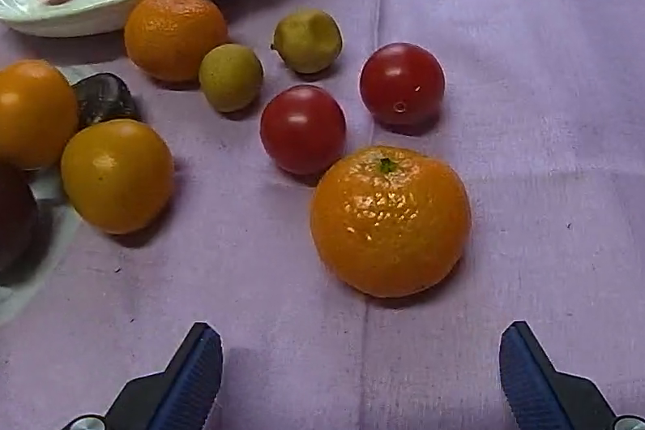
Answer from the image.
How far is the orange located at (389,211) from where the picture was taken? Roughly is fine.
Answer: about 12 cm
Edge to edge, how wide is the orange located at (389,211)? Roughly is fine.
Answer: about 4 cm
